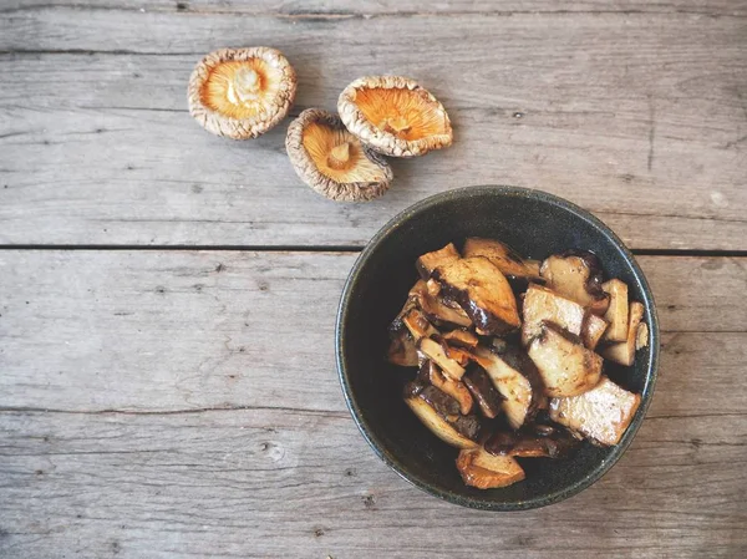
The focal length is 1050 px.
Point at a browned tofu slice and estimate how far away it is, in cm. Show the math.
Location: (598, 412)
Edge pixels: (550, 415), (636, 408)
Apparent span = sqrt((636 - 550)^2 + (415 - 408)^2) = 86 px
True span: about 3.4 cm
Distance = focal length * true span / apparent span = 1050 * 3.4 / 86 = 41.5 cm
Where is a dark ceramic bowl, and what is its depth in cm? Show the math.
Location: (389, 294)
Edge pixels: (446, 498), (498, 187)
Apparent span = sqrt((498 - 446)^2 + (498 - 187)^2) = 315 px
True span: about 13.0 cm
Distance = focal length * true span / apparent span = 1050 * 13.0 / 315 = 43.3 cm
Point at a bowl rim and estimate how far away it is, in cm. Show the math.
Location: (375, 438)
Edge pixels: (400, 212), (591, 483)
Apparent span = sqrt((591 - 400)^2 + (483 - 212)^2) = 332 px
True span: about 13.1 cm
Distance = focal length * true span / apparent span = 1050 * 13.1 / 332 = 41.4 cm
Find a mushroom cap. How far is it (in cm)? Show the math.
Location: (395, 116)
Edge pixels: (340, 96), (452, 137)
Apparent span = sqrt((452 - 340)^2 + (137 - 96)^2) = 119 px
True span: about 5.4 cm
Distance = focal length * true span / apparent span = 1050 * 5.4 / 119 = 47.6 cm
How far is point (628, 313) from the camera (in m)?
0.425
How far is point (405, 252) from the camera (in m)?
0.444
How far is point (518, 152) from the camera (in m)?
0.495
